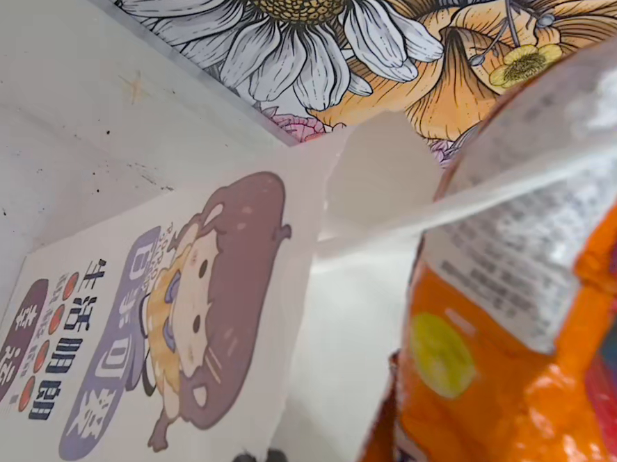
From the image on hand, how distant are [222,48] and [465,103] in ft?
0.931

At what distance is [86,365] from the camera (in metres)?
0.187

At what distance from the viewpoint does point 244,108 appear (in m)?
0.538

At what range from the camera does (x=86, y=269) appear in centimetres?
22.9

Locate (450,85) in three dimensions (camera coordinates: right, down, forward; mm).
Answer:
(155, -154, 538)

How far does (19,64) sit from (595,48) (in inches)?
13.95

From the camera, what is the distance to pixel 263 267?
0.132m

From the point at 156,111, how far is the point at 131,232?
240 mm

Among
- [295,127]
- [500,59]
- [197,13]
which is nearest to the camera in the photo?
[197,13]

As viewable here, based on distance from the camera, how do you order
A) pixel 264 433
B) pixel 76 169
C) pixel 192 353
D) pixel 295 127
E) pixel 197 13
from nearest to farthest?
1. pixel 264 433
2. pixel 192 353
3. pixel 76 169
4. pixel 197 13
5. pixel 295 127

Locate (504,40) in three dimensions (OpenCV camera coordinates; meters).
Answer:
(0.190, -0.177, 0.480)

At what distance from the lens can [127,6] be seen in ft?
1.485

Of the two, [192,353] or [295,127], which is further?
[295,127]

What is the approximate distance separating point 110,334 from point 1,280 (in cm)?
15.1

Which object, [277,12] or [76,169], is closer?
[76,169]

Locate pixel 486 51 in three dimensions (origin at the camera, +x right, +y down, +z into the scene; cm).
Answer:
(17.8, -17.3, 49.3)

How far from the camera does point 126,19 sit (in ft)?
1.329

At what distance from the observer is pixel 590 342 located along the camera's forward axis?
99 mm

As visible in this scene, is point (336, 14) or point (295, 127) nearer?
point (336, 14)

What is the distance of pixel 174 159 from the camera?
42.5 cm

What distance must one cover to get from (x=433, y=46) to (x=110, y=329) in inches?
16.82

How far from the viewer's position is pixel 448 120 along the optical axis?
1.926ft

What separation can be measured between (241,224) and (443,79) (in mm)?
444
